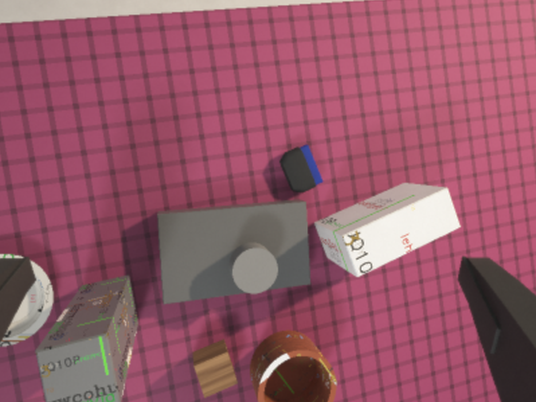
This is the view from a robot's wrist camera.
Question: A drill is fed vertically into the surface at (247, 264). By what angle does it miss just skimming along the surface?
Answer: ~90°

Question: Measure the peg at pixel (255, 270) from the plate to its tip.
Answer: ~0.02 m

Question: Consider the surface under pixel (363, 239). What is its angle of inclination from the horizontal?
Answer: ~0°

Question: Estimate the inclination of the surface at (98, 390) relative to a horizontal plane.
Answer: ~0°

